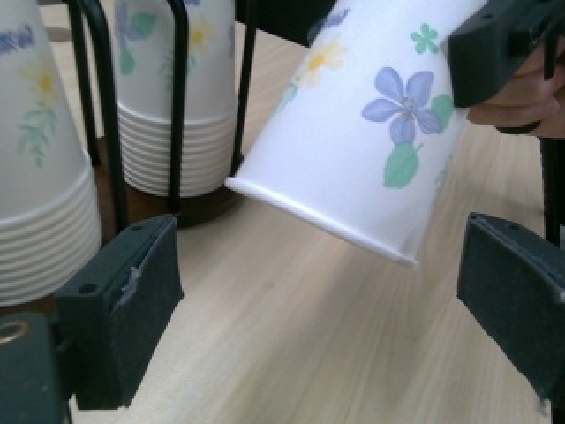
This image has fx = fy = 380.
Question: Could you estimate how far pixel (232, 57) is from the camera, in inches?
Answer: roughly 8.1 inches

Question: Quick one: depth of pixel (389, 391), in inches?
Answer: roughly 7.0 inches

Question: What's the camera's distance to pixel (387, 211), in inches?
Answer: roughly 4.1 inches

